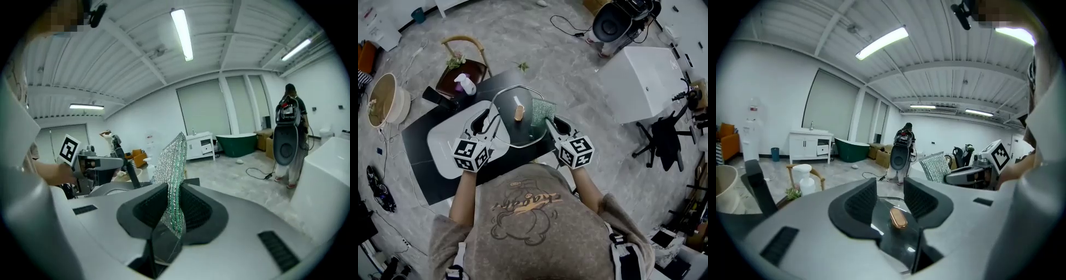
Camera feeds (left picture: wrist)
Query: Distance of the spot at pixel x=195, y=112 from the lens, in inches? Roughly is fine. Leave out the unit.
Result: 108
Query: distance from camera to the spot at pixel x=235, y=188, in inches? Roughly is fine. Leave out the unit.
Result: 41
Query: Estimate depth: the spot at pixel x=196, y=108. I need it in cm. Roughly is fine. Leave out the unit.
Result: 271
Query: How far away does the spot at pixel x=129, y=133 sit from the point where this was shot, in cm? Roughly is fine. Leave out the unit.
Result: 333
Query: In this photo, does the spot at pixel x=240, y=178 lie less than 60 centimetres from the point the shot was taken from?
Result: No.
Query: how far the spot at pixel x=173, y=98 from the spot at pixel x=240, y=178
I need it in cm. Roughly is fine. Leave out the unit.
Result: 300
